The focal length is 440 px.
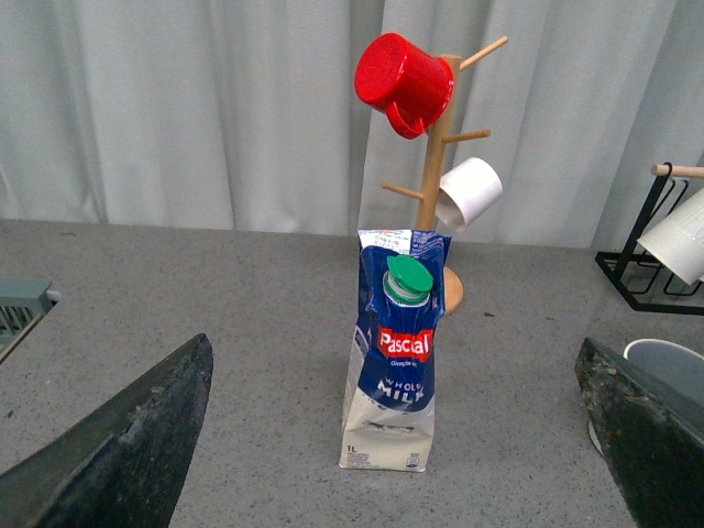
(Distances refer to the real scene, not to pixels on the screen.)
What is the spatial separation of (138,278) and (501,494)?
49.7 cm

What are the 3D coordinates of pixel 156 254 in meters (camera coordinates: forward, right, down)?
(0.634, -0.282, -0.024)

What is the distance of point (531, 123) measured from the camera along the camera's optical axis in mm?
615

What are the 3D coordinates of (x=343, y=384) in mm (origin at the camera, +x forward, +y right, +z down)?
(453, -8, 117)

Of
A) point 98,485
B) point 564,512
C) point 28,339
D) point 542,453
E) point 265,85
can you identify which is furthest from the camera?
point 265,85

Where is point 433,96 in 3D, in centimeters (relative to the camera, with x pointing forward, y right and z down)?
(41.1, 7.7, -16.4)

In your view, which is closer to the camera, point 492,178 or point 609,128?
point 492,178

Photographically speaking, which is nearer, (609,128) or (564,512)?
(564,512)

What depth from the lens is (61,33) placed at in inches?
22.40

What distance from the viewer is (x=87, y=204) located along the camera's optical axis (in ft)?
2.28

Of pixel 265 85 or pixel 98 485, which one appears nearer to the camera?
pixel 98 485

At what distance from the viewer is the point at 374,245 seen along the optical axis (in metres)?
0.29

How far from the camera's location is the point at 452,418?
42.4 cm

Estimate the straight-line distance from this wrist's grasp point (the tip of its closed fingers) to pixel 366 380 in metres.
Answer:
0.21

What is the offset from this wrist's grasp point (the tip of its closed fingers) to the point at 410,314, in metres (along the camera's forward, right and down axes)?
(0.179, 0.029, 0.006)

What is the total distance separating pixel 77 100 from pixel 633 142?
0.80 m

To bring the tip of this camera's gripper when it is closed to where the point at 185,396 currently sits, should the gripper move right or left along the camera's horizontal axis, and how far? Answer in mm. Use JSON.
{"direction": "left", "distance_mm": 41}

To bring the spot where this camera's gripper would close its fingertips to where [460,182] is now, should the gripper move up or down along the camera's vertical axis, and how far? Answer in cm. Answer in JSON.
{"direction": "up", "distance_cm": 12.5}

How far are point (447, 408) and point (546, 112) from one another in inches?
16.94

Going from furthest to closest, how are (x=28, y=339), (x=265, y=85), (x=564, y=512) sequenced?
(x=265, y=85), (x=28, y=339), (x=564, y=512)

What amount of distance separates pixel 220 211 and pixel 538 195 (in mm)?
495

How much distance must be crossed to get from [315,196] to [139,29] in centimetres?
31.2

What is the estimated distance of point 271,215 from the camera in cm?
69.7

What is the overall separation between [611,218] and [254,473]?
66.0 centimetres

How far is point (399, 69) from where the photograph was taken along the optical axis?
38.1 centimetres

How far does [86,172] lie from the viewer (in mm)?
673

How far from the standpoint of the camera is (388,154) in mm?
618
